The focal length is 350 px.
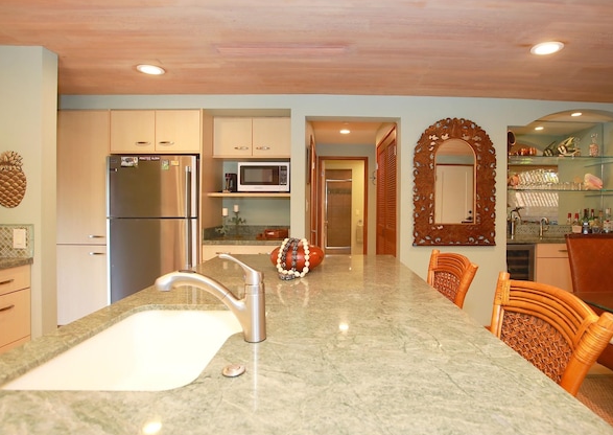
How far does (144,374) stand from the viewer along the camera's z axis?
1.04 metres

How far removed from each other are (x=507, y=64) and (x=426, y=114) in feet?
2.75

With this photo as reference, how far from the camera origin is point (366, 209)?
5.78 m

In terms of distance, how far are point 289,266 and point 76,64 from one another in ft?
7.52

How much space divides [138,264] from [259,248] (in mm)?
1090

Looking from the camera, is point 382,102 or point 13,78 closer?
point 13,78

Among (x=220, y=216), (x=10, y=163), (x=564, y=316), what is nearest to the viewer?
(x=564, y=316)

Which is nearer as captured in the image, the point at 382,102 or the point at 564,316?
the point at 564,316

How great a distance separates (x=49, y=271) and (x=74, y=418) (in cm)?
231

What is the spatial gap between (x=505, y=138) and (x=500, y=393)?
325cm

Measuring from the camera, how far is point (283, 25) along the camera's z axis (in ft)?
6.44

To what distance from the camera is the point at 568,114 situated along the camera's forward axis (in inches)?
147

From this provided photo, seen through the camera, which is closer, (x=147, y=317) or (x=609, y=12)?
(x=147, y=317)

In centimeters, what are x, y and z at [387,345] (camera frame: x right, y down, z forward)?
(19, 29, 80)

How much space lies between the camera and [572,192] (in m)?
4.24

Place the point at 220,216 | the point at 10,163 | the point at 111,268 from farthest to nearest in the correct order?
the point at 220,216 → the point at 111,268 → the point at 10,163

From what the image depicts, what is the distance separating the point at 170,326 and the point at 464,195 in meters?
2.95

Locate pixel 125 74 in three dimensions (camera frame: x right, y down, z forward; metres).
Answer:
(-1.41, -1.11, 2.69)

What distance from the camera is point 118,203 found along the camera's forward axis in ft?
10.1

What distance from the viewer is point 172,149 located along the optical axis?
10.6 ft

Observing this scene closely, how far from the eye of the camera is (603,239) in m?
2.50

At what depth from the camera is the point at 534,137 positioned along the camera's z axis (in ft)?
14.3

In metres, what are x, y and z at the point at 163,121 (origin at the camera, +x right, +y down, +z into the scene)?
(-1.33, -0.89, 3.21)
